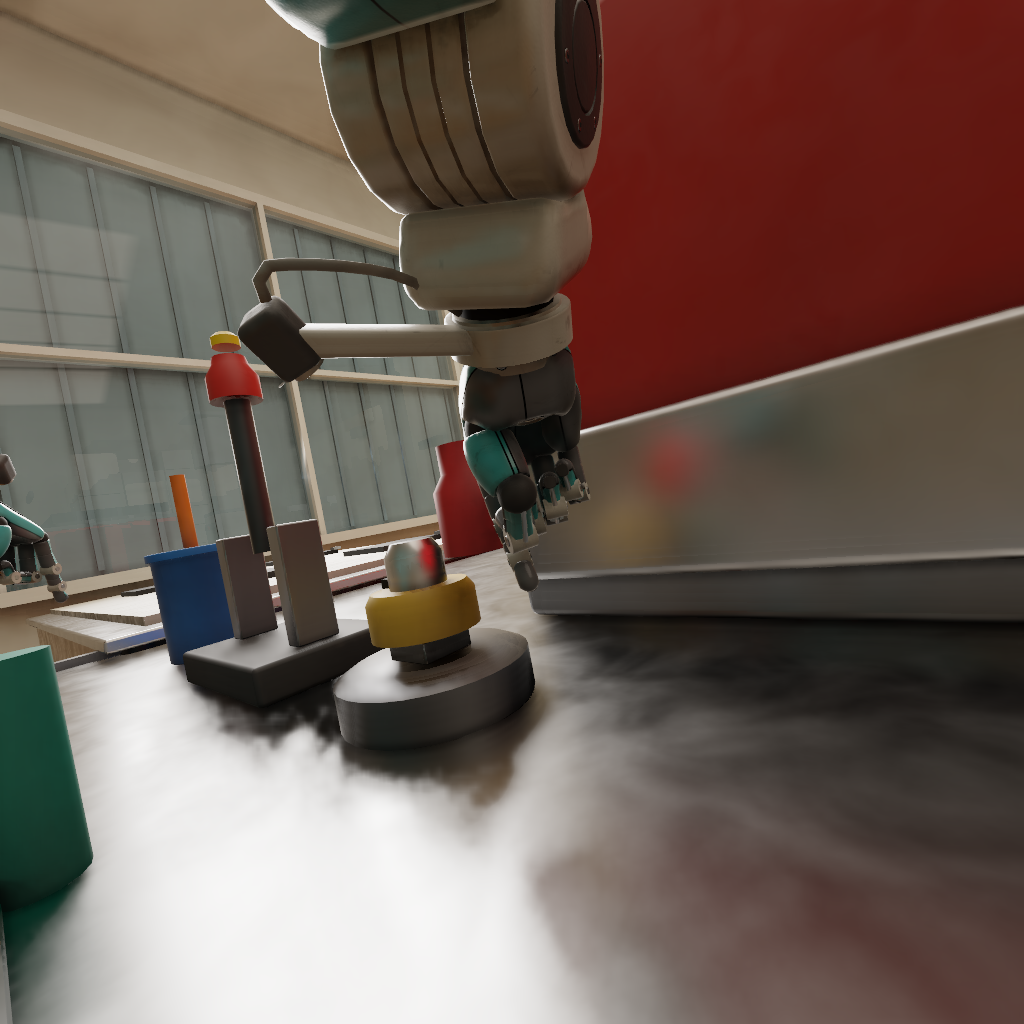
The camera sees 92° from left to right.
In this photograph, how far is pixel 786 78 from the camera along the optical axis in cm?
31.2

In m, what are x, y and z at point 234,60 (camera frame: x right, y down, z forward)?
(-1.324, -2.153, 2.350)

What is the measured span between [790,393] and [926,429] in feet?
0.22

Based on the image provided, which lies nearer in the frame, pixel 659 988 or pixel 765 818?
pixel 659 988

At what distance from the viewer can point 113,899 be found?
0.17 metres

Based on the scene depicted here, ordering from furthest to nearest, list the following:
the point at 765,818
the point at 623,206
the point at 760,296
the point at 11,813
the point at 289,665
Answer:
the point at 623,206
the point at 289,665
the point at 760,296
the point at 11,813
the point at 765,818

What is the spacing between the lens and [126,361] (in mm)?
2059

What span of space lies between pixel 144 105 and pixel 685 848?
135.71 inches

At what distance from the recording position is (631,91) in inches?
14.83

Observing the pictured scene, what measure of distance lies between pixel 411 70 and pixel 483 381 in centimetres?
8.1

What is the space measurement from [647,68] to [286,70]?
3.05m

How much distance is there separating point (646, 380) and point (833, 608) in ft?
0.69

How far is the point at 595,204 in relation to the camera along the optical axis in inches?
16.08

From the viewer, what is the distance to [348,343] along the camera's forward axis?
5.61 inches

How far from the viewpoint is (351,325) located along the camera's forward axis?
148mm

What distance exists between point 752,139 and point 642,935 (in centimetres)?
43.0

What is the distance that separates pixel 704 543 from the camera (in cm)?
33.2

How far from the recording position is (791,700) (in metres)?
0.23

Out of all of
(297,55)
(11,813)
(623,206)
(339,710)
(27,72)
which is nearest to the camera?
(11,813)

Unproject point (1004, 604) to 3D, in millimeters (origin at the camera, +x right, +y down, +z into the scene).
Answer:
(258, 48, 258)

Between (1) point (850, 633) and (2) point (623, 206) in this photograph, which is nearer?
(1) point (850, 633)

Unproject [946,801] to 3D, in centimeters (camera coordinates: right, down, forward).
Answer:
(13.1, 8.7, 14.9)

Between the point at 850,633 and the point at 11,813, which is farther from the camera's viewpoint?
the point at 850,633
